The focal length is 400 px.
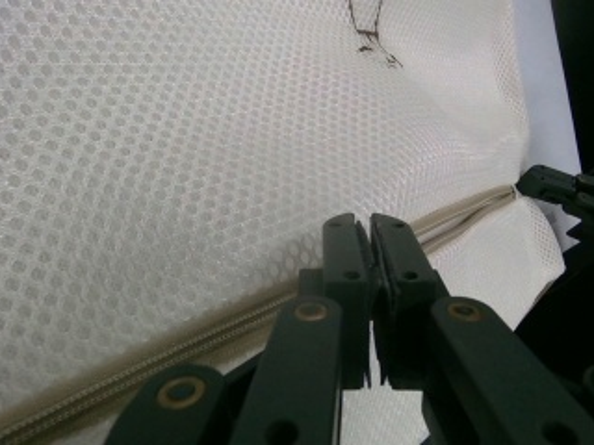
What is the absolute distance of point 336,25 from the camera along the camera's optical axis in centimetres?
19.7

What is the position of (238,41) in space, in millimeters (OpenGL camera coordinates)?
(-22, 70, -157)

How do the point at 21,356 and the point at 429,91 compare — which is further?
the point at 429,91

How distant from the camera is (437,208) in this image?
22.0 cm

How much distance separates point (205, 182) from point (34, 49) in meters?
0.059

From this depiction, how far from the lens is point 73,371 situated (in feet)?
0.302

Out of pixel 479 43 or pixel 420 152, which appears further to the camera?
pixel 479 43

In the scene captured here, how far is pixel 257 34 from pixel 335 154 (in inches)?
2.30

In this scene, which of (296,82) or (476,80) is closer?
(296,82)

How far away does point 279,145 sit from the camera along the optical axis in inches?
6.38

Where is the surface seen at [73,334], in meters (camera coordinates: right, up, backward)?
(-0.060, -0.030, -0.112)

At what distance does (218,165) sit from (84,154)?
4.2 centimetres

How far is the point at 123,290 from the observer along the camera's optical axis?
0.121 m

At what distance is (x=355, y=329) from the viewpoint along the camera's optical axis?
3.17 inches

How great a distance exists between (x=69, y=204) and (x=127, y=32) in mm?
57

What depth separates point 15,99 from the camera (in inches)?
4.32

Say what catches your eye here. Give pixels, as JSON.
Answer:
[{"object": "zipper", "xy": [459, 217]}]

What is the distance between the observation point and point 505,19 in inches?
12.46
